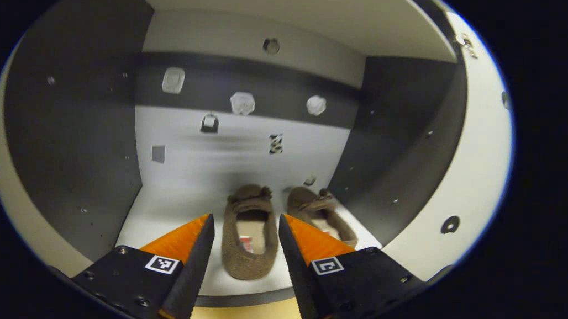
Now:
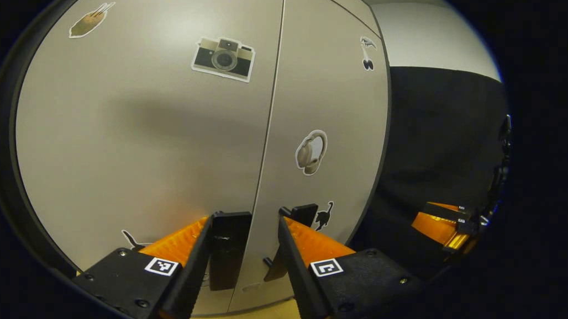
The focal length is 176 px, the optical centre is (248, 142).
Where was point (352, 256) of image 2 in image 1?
on the gripper
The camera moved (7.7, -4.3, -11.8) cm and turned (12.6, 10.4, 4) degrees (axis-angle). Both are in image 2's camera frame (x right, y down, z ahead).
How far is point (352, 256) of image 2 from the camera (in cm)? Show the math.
Same point in image 1: it moves with the camera, so can't triangulate
Depth by eye ≈ 6.2 cm
